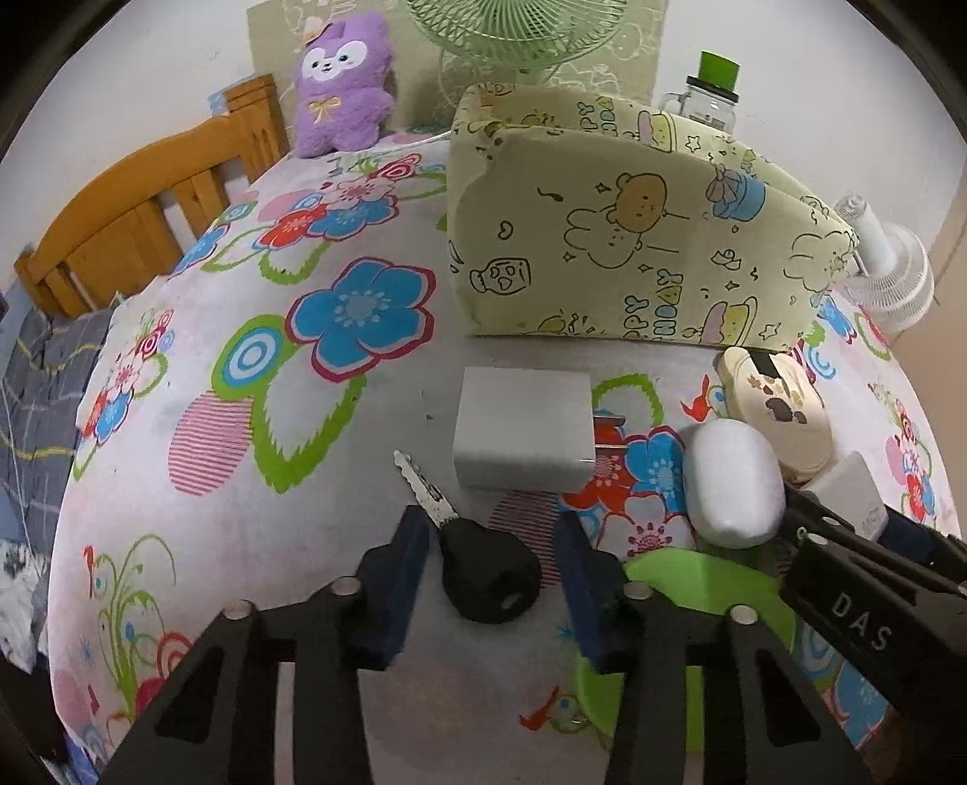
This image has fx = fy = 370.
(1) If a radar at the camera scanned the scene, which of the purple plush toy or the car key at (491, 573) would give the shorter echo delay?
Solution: the car key
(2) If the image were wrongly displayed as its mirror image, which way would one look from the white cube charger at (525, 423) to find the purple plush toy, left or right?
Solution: right
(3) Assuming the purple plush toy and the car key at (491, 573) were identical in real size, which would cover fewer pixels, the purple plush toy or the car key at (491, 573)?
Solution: the purple plush toy
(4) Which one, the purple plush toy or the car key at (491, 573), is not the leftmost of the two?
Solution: the car key
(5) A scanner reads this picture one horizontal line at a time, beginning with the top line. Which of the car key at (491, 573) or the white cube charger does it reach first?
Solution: the white cube charger
